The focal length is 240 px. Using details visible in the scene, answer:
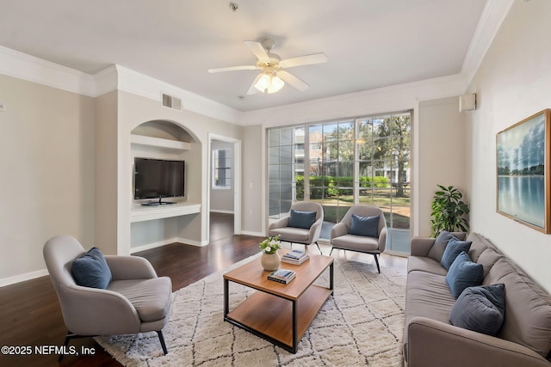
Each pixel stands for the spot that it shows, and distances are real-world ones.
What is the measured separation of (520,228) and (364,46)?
7.92 ft

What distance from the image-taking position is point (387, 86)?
167 inches

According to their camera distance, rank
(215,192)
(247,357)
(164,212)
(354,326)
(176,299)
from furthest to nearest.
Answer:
(215,192)
(164,212)
(176,299)
(354,326)
(247,357)

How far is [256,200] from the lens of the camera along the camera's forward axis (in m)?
5.77

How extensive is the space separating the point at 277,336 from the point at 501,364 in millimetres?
1399

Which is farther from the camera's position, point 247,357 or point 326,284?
point 326,284

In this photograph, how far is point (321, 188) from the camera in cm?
511

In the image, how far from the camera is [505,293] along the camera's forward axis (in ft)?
4.85

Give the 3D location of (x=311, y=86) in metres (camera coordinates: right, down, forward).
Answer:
(0.62, -1.69, 4.21)

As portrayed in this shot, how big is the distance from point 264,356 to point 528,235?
210 cm

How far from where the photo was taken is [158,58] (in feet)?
10.6

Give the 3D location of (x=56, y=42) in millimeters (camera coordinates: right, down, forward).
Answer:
(-2579, -1662, 2863)

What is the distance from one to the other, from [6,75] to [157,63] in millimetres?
1806

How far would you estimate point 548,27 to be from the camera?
1.46m

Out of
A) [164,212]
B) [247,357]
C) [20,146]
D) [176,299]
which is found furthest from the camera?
[164,212]

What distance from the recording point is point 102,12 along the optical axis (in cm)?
235

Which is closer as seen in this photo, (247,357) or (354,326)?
(247,357)

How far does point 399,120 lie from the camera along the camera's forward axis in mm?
4363

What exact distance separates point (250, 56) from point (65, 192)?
331cm

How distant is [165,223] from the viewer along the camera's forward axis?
16.5ft

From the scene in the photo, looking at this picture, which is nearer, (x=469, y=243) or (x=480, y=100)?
(x=469, y=243)

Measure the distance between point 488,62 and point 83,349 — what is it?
4661mm

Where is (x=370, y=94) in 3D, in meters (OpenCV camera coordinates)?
(1.74, -1.63, 4.44)
